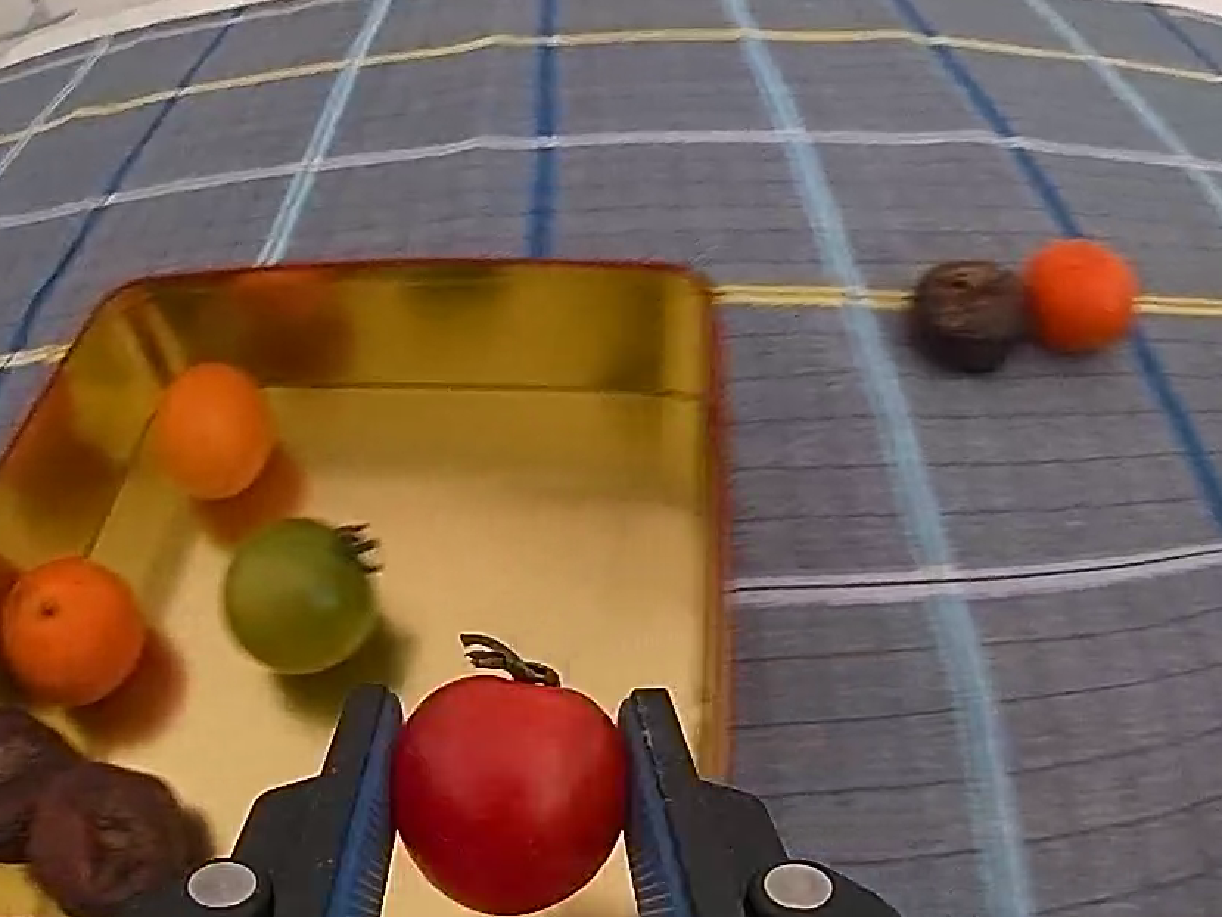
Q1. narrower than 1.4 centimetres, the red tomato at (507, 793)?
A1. no

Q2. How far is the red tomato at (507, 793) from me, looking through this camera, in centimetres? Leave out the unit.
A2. 9.6

